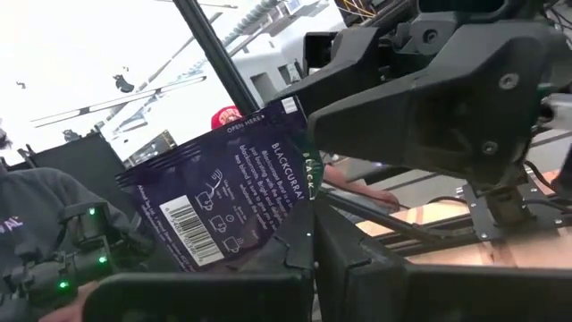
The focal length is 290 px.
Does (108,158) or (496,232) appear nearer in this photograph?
(496,232)

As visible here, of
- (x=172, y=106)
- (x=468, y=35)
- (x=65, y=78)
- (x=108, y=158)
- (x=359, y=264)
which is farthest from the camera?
(x=172, y=106)

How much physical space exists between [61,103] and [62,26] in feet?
2.948

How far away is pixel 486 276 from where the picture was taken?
0.036 meters

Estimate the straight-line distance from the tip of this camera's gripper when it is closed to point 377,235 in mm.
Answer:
659

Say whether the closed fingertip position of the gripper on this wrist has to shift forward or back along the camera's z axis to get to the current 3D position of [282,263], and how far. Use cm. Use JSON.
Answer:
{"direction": "back", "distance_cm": 4.8}

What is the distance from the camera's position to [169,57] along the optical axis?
427.2cm

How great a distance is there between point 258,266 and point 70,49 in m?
4.495

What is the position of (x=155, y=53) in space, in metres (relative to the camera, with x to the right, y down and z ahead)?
(-1.828, -1.570, 4.105)

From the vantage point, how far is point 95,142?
2091 millimetres

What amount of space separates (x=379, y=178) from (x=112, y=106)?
4.146 metres

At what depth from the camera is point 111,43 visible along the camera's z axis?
3708 mm

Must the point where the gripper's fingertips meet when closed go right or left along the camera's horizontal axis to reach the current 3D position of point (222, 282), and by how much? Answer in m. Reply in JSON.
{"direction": "left", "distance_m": 0.018}

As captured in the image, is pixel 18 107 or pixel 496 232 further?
pixel 18 107

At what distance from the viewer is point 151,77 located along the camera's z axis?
4240 mm

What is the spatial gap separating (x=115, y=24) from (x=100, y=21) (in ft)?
0.546

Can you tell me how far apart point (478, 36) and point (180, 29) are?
4767mm

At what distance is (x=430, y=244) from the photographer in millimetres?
594

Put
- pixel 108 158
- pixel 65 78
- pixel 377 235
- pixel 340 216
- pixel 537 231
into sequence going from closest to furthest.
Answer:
pixel 340 216
pixel 537 231
pixel 377 235
pixel 108 158
pixel 65 78

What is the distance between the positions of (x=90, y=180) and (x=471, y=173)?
2232mm

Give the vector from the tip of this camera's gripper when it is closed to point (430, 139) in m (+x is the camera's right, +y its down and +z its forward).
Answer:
(0.048, -0.028, 0.006)

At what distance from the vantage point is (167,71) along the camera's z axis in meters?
4.398

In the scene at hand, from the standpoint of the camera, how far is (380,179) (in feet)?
3.199

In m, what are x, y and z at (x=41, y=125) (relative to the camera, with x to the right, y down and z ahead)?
(-2.924, -0.458, 3.470)

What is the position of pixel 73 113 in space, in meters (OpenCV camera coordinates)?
(-2.702, -0.649, 3.703)

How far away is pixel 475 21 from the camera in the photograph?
5.33 inches

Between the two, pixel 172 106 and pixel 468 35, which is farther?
pixel 172 106
